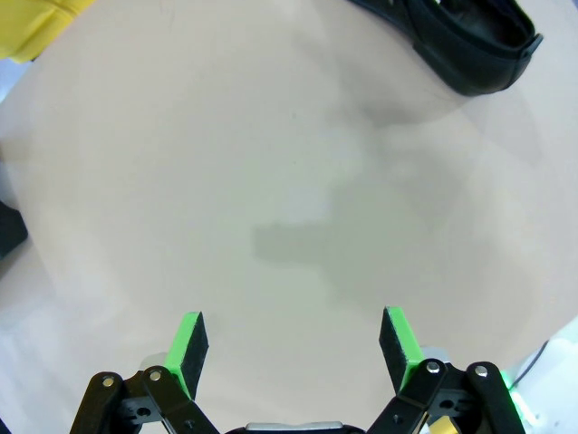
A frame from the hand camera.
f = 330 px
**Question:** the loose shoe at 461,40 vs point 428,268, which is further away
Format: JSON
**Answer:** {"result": "point 428,268"}

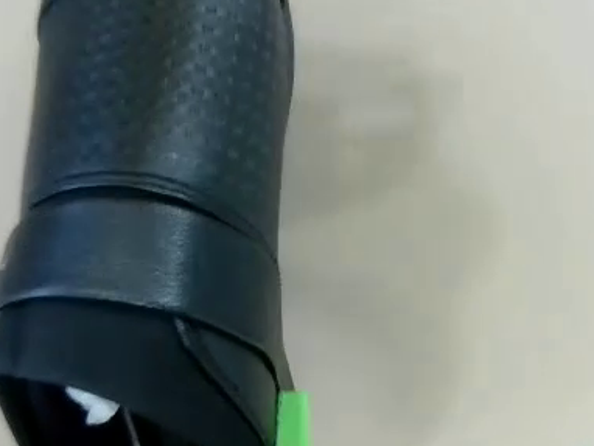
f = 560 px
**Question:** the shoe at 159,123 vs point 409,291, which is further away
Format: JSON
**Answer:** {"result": "point 409,291"}

